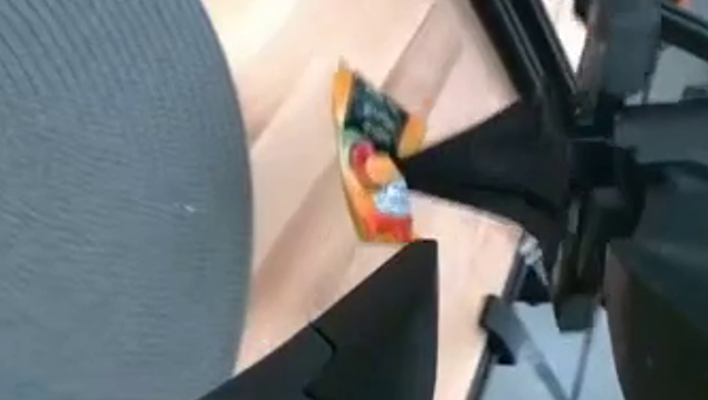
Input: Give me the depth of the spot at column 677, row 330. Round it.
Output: approx. 7 centimetres
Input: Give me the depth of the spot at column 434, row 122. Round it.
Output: approx. 47 centimetres
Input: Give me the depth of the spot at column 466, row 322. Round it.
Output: approx. 48 centimetres
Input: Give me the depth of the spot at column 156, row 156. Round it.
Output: approx. 30 centimetres
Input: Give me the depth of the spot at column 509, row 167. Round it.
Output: approx. 29 centimetres
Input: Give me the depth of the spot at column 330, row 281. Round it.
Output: approx. 38 centimetres
